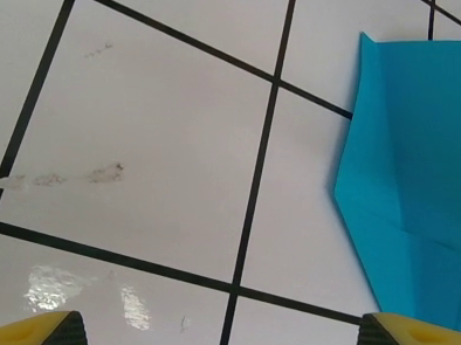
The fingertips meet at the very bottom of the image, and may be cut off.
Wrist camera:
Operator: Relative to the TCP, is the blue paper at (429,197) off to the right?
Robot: yes
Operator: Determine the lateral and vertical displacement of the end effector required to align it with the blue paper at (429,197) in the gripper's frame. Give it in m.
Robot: Shift 0.110 m right and 0.049 m down.
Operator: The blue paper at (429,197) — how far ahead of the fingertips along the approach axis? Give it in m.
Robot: 0.140 m from the fingertips.
